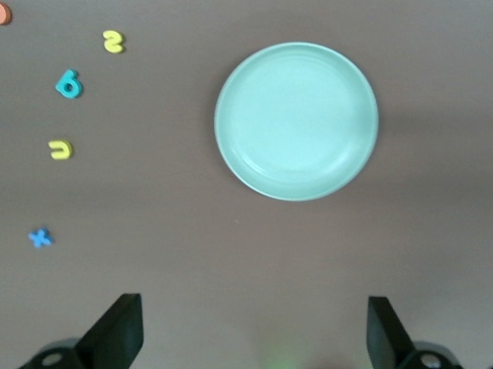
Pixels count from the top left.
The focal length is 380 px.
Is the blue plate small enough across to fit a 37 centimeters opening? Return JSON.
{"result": true}
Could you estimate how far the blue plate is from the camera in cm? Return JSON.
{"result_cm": 48.0}
